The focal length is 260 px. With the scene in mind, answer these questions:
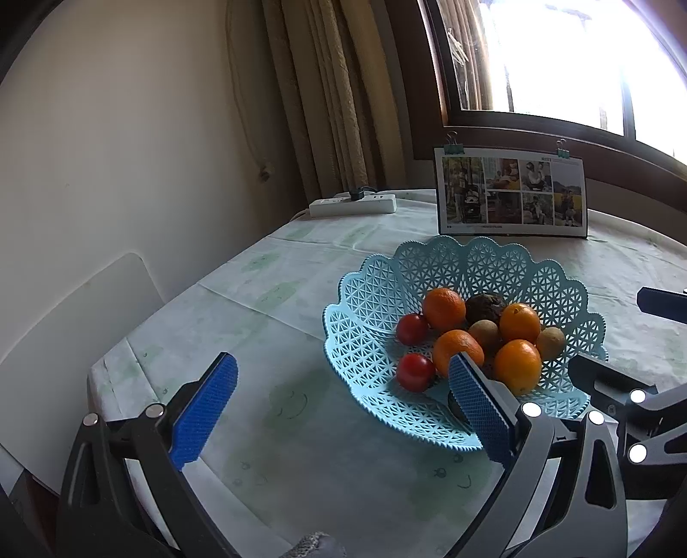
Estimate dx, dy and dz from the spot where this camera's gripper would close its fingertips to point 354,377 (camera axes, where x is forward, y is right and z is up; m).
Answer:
(0.028, 0.009, -0.026)

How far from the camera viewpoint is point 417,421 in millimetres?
139

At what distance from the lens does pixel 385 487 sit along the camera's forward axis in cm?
12.2

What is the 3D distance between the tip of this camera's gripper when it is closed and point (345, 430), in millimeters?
76

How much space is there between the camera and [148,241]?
21.25 inches

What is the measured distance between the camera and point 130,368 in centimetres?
23.6

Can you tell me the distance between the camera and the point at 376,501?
0.379 feet

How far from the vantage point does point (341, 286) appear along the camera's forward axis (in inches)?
8.45

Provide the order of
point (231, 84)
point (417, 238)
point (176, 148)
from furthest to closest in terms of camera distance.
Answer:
point (231, 84) > point (176, 148) > point (417, 238)

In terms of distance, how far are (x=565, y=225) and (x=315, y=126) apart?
0.761 metres

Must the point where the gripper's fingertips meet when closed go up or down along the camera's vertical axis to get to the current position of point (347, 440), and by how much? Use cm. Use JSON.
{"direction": "down", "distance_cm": 7.2}

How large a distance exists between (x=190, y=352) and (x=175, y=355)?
2.4 centimetres

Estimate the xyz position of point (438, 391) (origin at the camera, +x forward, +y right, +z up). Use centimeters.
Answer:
(17.1, 7.0, -7.9)

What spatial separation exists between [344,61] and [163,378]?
85.8 centimetres

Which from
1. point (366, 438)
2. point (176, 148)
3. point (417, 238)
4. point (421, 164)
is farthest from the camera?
point (421, 164)

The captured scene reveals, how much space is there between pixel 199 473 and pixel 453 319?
237 millimetres

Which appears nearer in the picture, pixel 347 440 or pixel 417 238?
pixel 347 440

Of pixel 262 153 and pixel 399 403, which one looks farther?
pixel 262 153

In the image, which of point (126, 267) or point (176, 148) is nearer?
point (126, 267)

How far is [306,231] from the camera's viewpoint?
0.498m

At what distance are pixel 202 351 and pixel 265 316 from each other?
0.275 feet

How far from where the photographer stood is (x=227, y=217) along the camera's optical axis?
72.8cm

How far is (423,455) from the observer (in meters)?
0.136

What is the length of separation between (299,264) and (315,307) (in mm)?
114

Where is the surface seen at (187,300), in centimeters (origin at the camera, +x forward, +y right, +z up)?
(35.5, -23.4, -2.8)

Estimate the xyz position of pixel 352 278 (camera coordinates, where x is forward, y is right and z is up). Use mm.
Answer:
(226, 10, 3)

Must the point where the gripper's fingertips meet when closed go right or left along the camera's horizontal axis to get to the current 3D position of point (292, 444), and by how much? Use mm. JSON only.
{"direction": "left", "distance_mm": 34}
